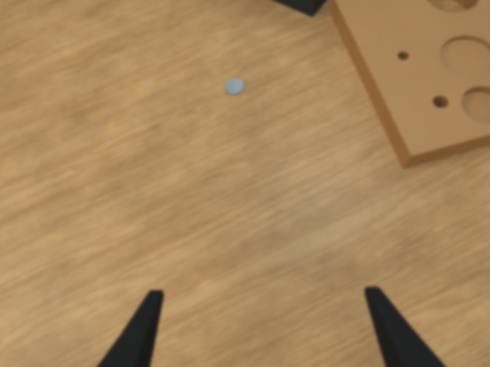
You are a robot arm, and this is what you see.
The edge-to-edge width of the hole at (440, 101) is 1.4 centimeters.
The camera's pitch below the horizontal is 64°.
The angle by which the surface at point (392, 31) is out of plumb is 90°.
